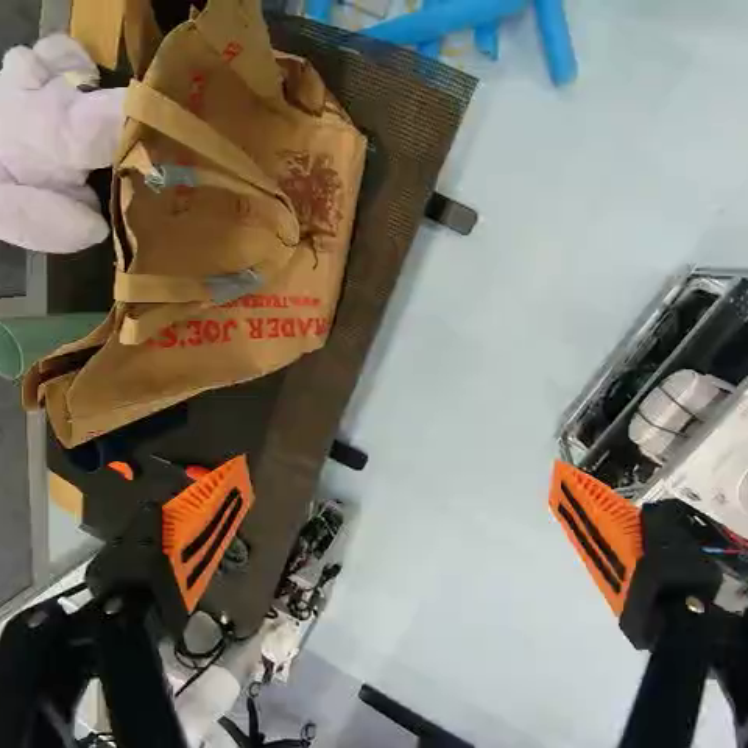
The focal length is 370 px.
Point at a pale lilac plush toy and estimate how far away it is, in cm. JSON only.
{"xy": [7, 179], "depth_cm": 45.3}
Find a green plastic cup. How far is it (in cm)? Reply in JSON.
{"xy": [17, 342], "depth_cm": 50.9}
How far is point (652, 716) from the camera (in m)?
0.079
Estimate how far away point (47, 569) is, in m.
1.039
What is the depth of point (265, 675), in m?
1.074
